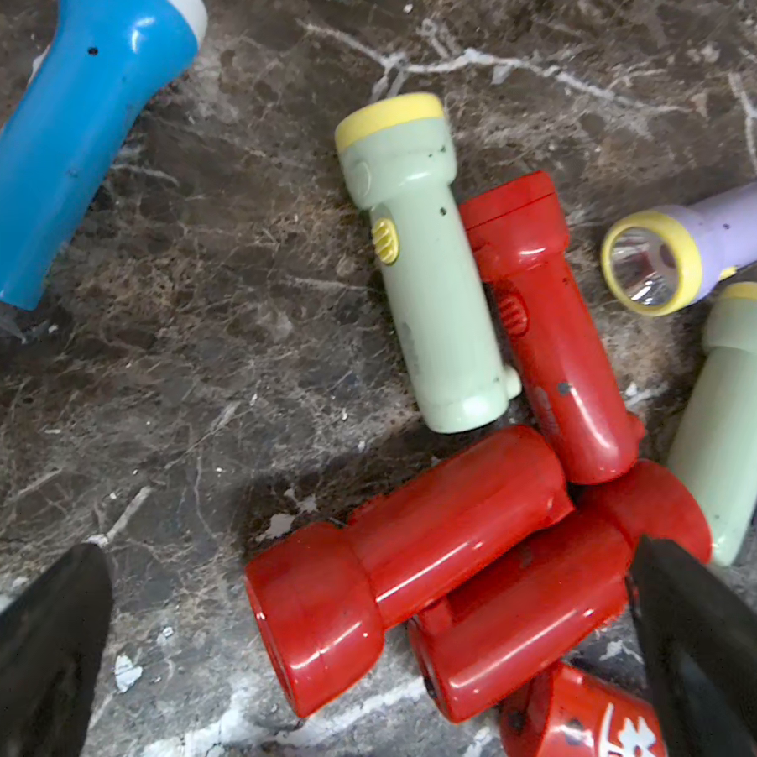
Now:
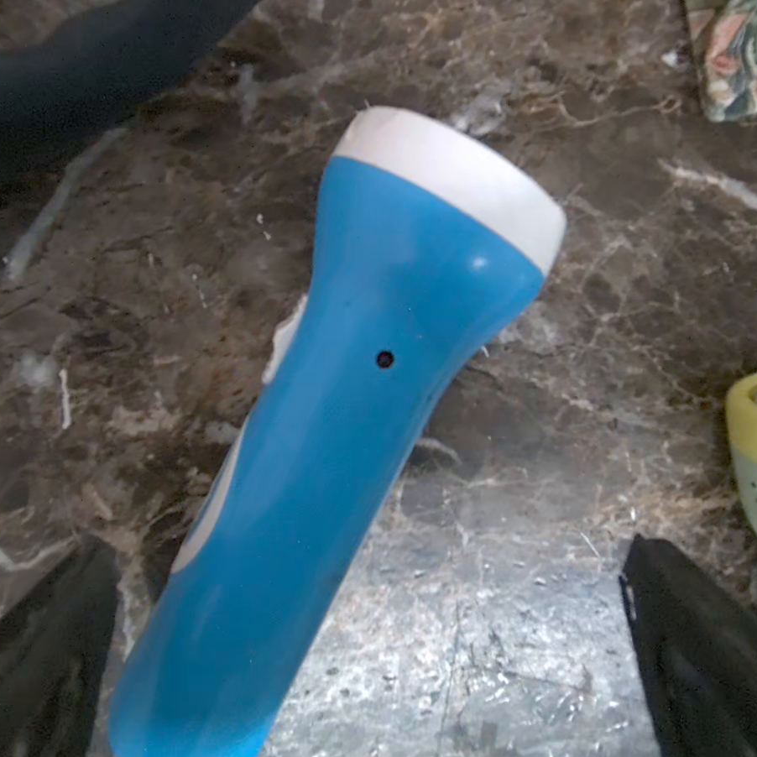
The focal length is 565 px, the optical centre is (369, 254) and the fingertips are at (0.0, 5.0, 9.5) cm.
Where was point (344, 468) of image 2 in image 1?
[74, 111]
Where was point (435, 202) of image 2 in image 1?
out of view
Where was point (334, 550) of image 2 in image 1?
[76, 157]
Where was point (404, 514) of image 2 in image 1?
[143, 215]
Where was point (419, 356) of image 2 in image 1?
[114, 52]
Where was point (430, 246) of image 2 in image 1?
[124, 0]
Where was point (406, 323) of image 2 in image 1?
[108, 36]
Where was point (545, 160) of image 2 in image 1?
[224, 14]
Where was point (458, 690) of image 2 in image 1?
[187, 323]
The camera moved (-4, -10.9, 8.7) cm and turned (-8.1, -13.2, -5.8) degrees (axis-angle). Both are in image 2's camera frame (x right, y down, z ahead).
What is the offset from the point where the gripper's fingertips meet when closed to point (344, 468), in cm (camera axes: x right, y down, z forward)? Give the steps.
In image 1: (74, 111)
Lens distortion: small
Without the rotation = (74, 111) rotated by (8.1, 13.2, 5.8) degrees = (233, 16)
Disparity in y = 16 - 468 = -452 px
Pixels from centre = 16 - 254 = -238 px
Depth = (focal length * move down - pixels from centre * move ahead) / disparity = (565 * (-10.9) - (-238) * 8.7) / (-452) = (-6158.5 - (-2070.6)) / (-452) = -4087.9 / (-452) = 9.0 cm
Right of the camera ~ -0.4 cm
Down from the camera ~ 3.2 cm
From the fingertips = (right, down, depth) - fingertips = (-0.4, 3.2, 9.0) - (0.0, 5.0, 9.5) = (-0.4, -1.8, -0.5) cm
Between the fingers? no
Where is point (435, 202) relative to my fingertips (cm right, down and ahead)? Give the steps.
In image 1: out of view, so can't triangulate
Depth ~ 9.3 cm
Right of the camera = (x - centre x) * depth / focal length = (435 - 369) * 9.3 / 565 = 1.1 cm
Down from the camera = (y - centre y) * depth / focal length = (202 - 254) * 9.3 / 565 = -0.9 cm
From the fingertips = (right, down, depth) - fingertips = (1.1, -0.9, 9.3) - (0.0, 5.0, 9.5) = (1.1, -5.9, -0.2) cm
Between the fingers? no
